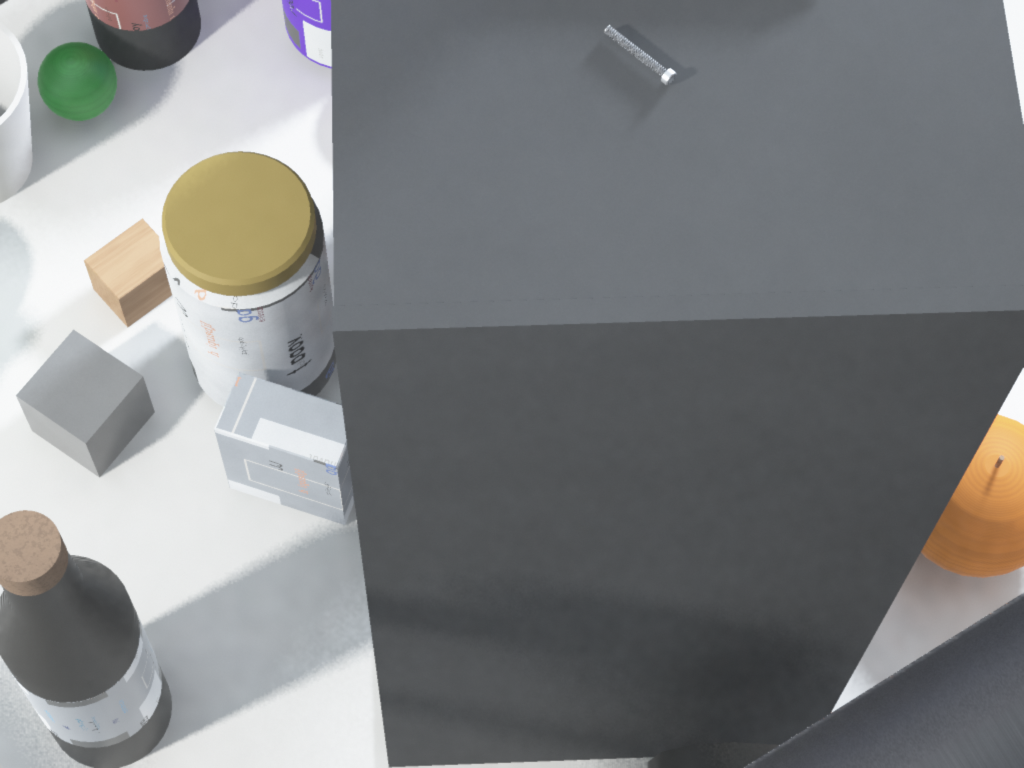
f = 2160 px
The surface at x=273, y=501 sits one hundred ten centimetres from the camera.
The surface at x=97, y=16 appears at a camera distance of one hundred eighteen centimetres.
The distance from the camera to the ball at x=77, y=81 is one hundred sixteen centimetres.
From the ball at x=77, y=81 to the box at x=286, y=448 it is twenty-six centimetres.
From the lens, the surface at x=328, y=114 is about one hundred twenty centimetres away.
